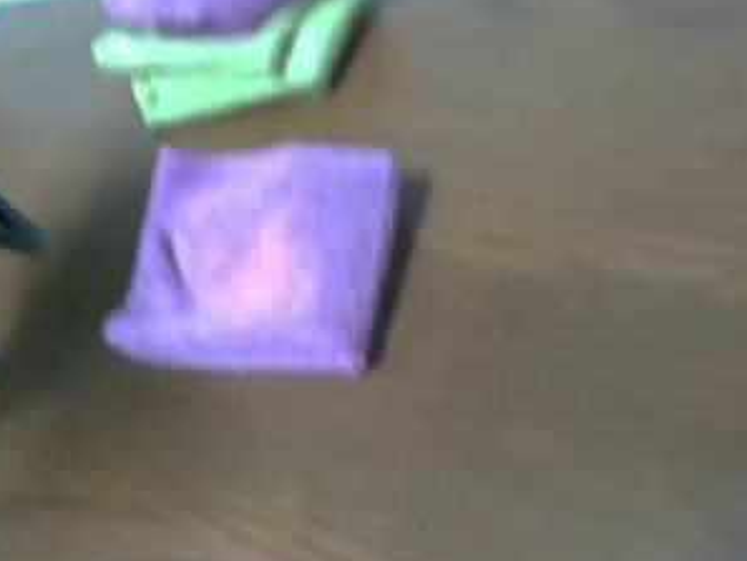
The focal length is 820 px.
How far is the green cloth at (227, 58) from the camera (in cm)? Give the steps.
True size ≈ 16.7 cm
Endpoints: (135, 80), (353, 30)
Size in pixels = sqrt((353 - 135)^2 + (80 - 30)^2) = 224 px
Depth = focal length * true size / size in pixels = 820 * 16.7 / 224 = 61.1 cm
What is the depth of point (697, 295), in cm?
35.7
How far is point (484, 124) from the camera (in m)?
0.49
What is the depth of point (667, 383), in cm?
33.7
